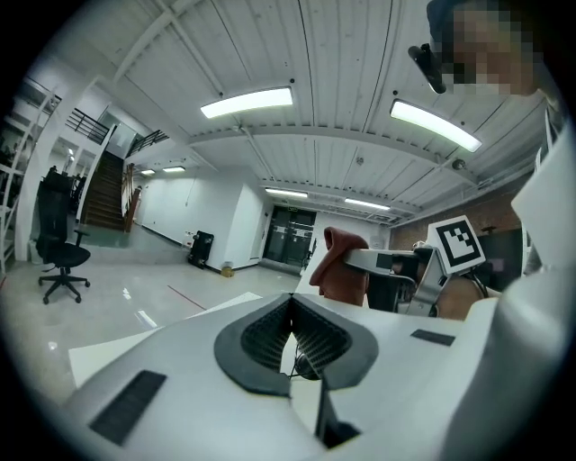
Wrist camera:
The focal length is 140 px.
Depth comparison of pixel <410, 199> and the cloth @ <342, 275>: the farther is pixel <410, 199>.
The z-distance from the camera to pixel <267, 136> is one hundred ninety-five centimetres.
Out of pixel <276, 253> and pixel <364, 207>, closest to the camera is pixel <364, 207>.
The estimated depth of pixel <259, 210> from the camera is four hundred forty centimetres.
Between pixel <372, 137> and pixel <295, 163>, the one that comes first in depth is pixel <372, 137>.
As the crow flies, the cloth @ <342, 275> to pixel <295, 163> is three hundred nine centimetres.
